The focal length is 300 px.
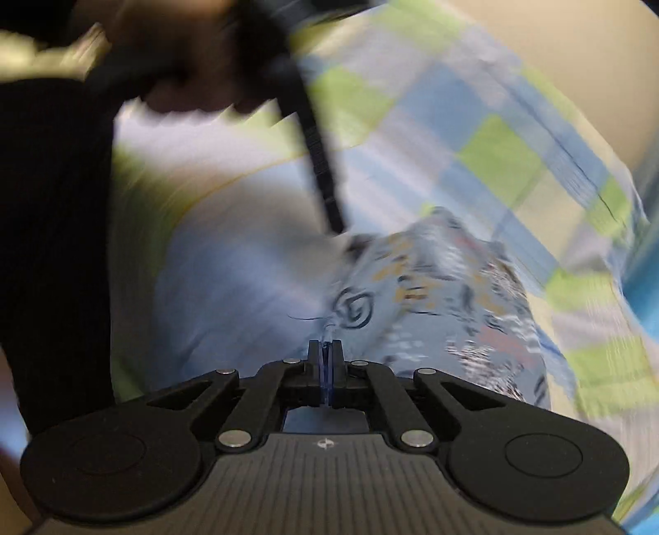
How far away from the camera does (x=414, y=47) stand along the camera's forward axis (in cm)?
50.6

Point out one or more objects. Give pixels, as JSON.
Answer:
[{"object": "dark sleeve", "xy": [50, 247]}, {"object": "garment", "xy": [433, 305]}]

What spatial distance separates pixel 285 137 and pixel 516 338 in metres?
0.376

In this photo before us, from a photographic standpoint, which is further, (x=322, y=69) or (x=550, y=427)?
(x=322, y=69)

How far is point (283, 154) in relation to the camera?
329mm

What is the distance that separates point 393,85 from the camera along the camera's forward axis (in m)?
0.549

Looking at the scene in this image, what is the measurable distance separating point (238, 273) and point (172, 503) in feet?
0.615

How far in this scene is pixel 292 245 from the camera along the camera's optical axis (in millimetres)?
239

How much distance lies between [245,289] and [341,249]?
0.301ft

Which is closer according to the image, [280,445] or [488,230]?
[280,445]

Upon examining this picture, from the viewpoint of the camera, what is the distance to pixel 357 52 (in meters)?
0.540

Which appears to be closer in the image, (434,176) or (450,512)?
(450,512)

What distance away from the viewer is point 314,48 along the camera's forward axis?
0.556 m

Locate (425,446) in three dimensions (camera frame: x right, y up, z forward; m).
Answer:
(0.020, -0.034, 0.053)

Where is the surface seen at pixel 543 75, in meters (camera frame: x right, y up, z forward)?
(0.515, 0.472, 0.475)

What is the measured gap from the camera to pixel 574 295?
49.3 cm

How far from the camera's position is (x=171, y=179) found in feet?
0.746

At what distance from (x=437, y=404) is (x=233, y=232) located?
19.4 centimetres
